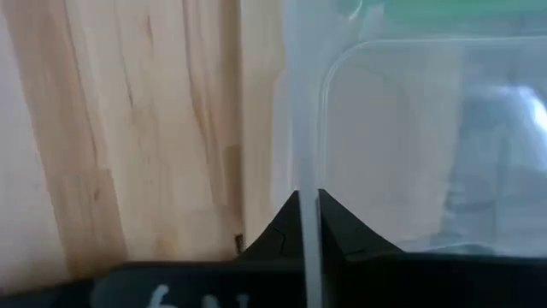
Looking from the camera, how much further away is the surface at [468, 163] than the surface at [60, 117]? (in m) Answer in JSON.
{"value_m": 0.069}
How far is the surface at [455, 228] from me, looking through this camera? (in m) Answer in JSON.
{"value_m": 0.290}
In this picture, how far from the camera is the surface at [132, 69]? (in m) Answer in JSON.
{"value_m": 0.214}
